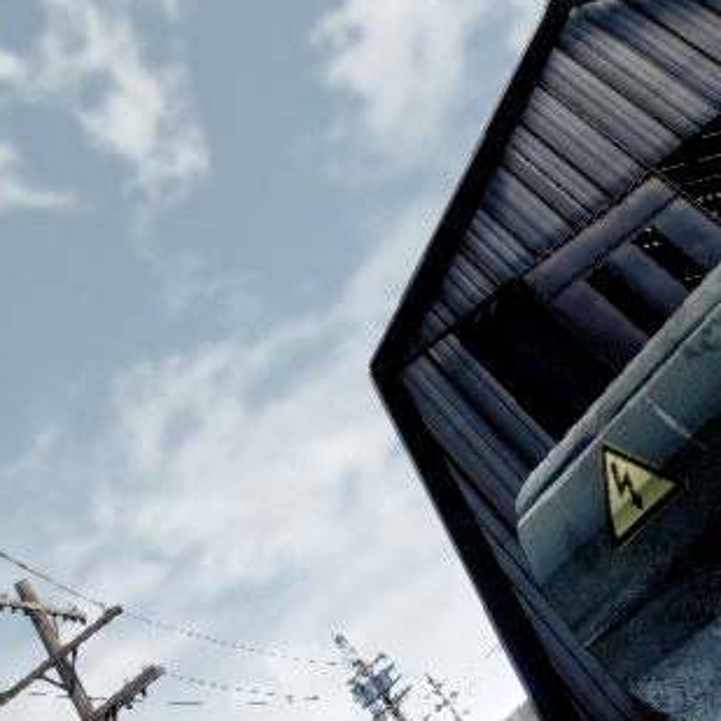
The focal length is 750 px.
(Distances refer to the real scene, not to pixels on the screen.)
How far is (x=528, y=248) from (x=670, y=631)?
18427 millimetres

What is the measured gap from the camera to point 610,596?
1556 mm

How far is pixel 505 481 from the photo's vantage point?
16829 mm

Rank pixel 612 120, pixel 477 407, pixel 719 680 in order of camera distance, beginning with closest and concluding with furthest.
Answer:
pixel 719 680 → pixel 477 407 → pixel 612 120

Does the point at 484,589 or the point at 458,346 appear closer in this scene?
the point at 484,589

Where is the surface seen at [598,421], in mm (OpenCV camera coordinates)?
(563, 148, 1728)

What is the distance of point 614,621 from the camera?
155 centimetres

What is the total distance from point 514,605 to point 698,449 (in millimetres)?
15383

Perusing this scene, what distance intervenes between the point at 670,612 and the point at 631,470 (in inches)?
11.7

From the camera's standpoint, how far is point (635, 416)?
159 centimetres

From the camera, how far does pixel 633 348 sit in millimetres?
17330

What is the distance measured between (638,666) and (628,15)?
23787 mm

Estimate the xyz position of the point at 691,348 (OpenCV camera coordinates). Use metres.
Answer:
(0.69, -0.02, 1.51)

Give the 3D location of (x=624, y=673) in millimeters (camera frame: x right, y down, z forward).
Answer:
(574, 680, 1562)

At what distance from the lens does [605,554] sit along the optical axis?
1570 millimetres

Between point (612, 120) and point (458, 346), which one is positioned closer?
point (458, 346)

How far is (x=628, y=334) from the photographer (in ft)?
57.4

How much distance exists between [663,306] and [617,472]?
57.2 feet

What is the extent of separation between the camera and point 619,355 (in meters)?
17.3

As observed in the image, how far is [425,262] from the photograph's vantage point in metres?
19.4

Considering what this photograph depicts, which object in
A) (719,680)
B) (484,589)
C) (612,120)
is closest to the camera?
(719,680)

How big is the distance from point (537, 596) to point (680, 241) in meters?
9.29

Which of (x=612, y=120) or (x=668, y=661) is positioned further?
(x=612, y=120)
